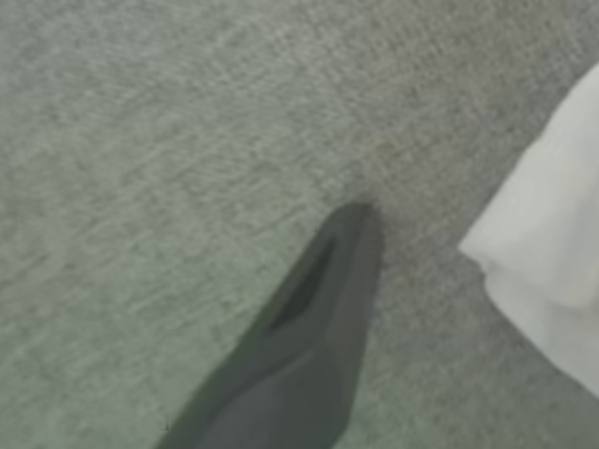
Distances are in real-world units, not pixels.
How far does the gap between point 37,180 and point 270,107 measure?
0.034m

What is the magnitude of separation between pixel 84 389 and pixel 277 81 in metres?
0.050

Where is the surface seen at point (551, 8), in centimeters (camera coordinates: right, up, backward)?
(3.1, 2.8, -9.3)

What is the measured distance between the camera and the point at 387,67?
0.101 metres

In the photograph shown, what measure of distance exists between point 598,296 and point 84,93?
0.075m

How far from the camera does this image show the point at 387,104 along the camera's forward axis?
10.1cm

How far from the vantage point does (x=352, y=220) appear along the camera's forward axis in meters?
0.099

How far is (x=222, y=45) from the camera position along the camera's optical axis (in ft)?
0.359

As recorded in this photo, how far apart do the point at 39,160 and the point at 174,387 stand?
0.119 feet

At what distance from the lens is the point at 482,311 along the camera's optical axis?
9.8cm

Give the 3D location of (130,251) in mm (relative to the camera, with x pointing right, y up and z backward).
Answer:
(-21, -3, -115)

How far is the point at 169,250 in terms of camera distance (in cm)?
11.3

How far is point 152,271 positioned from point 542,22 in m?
0.062

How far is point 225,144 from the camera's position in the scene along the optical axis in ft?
0.360

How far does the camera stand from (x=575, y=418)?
95 mm

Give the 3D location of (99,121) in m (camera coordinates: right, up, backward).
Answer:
(-0.026, 0.014, -0.116)

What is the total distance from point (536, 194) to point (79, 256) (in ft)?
0.205

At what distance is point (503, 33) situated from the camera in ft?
0.313
